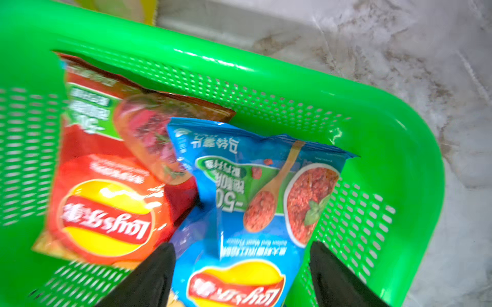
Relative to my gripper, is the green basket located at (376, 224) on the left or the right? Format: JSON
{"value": "right"}

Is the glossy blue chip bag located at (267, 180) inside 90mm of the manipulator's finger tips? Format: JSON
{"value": true}

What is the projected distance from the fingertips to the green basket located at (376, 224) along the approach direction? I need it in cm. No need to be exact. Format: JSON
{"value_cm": 4}

